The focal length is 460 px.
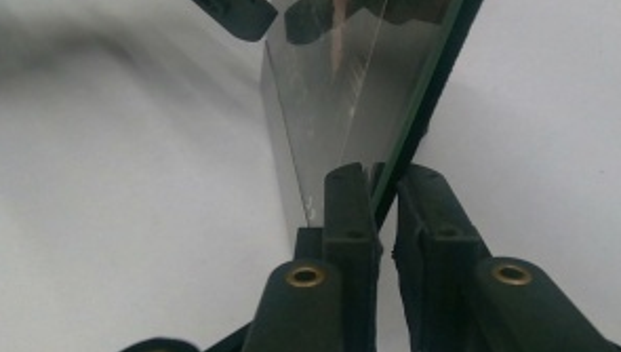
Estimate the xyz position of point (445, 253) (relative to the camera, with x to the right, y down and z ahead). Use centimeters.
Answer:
(2.3, 1.3, 7.7)

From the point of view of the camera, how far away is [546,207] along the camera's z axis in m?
0.193

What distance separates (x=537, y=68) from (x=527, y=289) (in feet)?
0.755

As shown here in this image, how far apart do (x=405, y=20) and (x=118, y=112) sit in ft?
0.679

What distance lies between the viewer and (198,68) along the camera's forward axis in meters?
0.275

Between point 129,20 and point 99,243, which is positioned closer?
point 99,243

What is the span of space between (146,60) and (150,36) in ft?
0.087

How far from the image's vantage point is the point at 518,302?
64 millimetres

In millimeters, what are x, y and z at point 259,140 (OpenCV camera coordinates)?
(-25, -18, 232)

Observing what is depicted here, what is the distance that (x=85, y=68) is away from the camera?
28.0 cm

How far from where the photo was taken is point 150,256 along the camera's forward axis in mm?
190

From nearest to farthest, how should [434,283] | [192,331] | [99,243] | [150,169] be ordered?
1. [434,283]
2. [192,331]
3. [99,243]
4. [150,169]

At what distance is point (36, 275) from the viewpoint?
0.616 feet

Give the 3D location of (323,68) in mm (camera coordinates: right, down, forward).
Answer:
(5, -38, 162)

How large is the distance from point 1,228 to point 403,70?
0.642 feet

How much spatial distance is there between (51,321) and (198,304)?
2.10 inches

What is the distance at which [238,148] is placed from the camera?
0.229 meters

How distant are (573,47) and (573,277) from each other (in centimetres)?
16.5

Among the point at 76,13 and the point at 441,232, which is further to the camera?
the point at 76,13

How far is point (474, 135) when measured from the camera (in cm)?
22.5

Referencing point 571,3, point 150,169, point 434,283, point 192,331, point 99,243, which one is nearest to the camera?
point 434,283

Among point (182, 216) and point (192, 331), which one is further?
point (182, 216)

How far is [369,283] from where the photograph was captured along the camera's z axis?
0.251 feet
